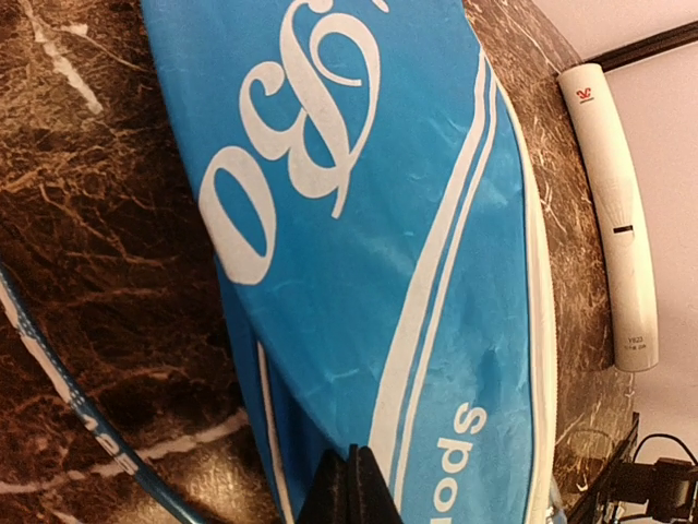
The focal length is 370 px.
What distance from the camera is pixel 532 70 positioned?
34.7cm

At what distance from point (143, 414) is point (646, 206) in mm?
815

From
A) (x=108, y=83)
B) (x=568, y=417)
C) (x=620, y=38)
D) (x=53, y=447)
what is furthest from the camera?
(x=620, y=38)

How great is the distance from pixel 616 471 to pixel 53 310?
64.7 centimetres

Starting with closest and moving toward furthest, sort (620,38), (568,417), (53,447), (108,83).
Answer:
(53,447) < (108,83) < (568,417) < (620,38)

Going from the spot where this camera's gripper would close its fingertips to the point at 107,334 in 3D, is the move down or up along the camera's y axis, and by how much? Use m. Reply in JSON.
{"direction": "up", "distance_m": 0.031}

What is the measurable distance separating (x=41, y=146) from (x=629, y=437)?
31.52 inches

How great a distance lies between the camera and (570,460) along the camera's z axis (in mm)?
299

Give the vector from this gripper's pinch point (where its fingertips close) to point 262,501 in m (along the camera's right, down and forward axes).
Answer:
(-0.033, 0.040, 0.034)

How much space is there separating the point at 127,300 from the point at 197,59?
81 mm

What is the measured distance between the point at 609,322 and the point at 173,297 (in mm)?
495

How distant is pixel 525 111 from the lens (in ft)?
1.005

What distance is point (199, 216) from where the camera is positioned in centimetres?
12.8

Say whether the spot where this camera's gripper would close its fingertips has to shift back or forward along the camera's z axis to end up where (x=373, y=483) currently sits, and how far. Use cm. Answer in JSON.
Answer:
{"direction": "back", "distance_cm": 2.0}

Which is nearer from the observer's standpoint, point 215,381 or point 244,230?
point 244,230

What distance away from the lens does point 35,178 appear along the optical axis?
0.094 meters

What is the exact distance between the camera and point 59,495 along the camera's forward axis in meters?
0.084

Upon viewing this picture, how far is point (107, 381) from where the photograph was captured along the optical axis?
0.336 ft

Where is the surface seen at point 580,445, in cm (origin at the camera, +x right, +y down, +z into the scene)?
(26.4, 20.0, 31.8)

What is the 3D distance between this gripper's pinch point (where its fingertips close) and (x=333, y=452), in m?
0.010

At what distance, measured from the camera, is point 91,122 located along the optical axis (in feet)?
0.350

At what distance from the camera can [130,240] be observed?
0.113m

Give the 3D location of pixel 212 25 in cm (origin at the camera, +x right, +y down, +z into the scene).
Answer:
(-4.3, -8.0, 10.3)

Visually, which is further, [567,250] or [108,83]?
[567,250]

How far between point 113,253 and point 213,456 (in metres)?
0.080

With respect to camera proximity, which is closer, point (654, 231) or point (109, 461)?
point (109, 461)

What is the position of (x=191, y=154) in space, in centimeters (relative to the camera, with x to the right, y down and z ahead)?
(-4.2, -3.1, 9.7)
